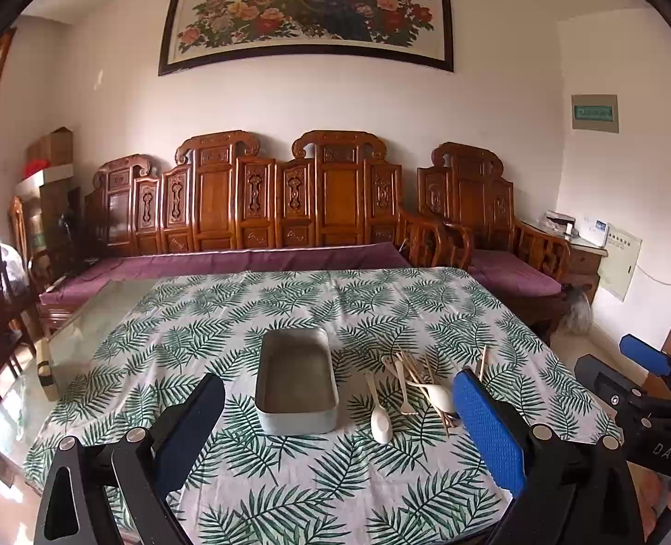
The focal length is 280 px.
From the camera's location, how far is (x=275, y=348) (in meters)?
0.53

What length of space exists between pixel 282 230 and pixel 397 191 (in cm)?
67.2

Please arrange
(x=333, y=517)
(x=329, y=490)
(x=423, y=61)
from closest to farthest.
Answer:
(x=333, y=517) → (x=329, y=490) → (x=423, y=61)

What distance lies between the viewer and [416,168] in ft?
5.12

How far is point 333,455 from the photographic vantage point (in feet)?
1.09

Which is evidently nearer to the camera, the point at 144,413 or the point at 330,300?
the point at 144,413

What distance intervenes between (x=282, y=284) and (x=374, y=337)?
1.152ft

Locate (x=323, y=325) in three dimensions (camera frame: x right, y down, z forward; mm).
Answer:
(-27, 120, 638)

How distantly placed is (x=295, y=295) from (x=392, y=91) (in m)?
1.36

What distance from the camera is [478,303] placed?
2.454 ft

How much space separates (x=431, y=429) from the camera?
368 mm

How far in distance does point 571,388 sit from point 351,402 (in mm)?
471

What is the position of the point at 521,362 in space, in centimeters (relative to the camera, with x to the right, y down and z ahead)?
(40.6, 18.8, 49.9)

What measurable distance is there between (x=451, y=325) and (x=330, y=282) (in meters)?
0.38

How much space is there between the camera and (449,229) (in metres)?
1.16

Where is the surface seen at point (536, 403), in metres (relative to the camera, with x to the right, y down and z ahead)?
(0.373, 0.234, 0.388)

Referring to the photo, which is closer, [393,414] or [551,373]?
[393,414]

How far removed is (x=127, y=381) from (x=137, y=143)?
1618 mm

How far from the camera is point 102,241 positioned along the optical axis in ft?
4.59

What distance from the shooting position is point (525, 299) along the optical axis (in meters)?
1.09

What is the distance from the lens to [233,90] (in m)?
1.32

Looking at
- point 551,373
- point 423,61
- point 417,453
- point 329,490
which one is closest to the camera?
point 329,490

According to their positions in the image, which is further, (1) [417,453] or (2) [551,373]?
(2) [551,373]
